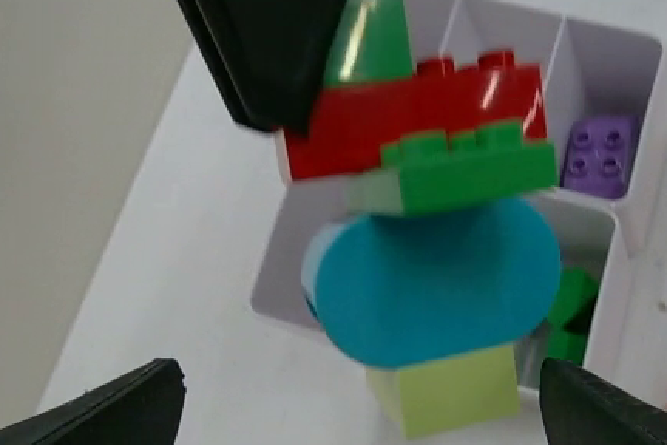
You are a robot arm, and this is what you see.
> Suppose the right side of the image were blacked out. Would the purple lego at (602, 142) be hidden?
Yes
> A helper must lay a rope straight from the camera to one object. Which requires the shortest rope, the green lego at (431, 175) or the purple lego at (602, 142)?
The green lego
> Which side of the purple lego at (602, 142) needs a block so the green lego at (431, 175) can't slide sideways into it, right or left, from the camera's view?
Left
